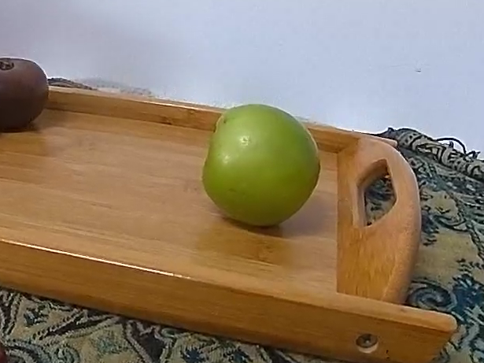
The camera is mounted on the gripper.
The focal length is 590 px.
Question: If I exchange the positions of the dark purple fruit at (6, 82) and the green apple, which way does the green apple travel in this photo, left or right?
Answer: left

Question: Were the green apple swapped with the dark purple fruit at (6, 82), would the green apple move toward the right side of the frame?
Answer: no

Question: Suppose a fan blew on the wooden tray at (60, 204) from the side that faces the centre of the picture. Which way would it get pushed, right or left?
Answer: left

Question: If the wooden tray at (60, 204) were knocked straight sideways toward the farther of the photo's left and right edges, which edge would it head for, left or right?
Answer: right

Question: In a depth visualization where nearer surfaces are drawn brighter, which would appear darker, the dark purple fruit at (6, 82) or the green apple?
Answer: the dark purple fruit

